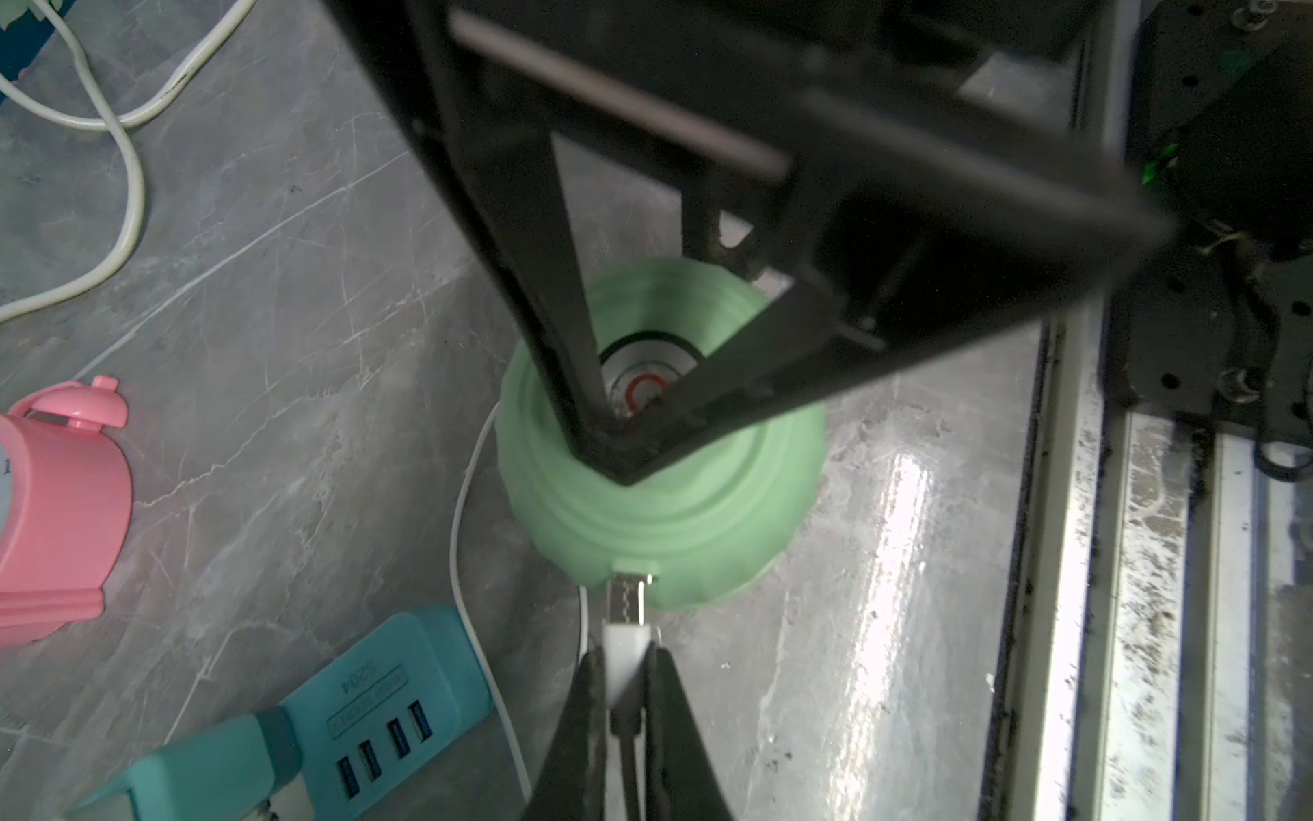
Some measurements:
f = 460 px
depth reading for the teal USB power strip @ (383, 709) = 17.1 cm
